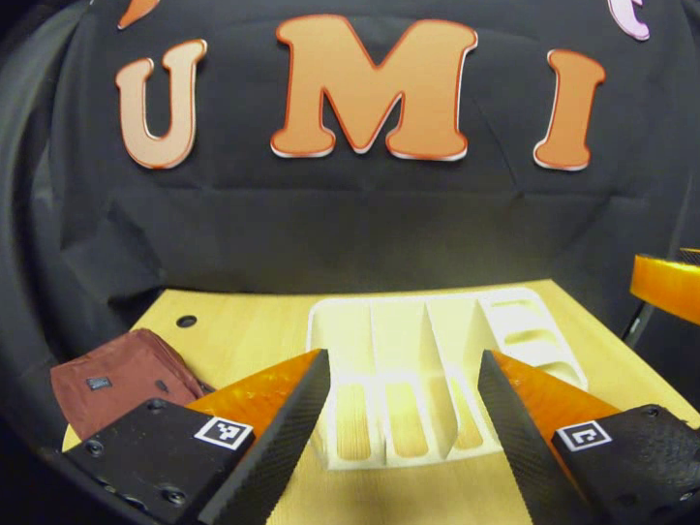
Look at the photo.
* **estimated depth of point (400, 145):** 51 cm.
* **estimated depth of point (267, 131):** 53 cm.
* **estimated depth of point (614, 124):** 42 cm.
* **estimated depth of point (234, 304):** 78 cm.
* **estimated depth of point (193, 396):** 42 cm.
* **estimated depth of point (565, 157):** 49 cm.
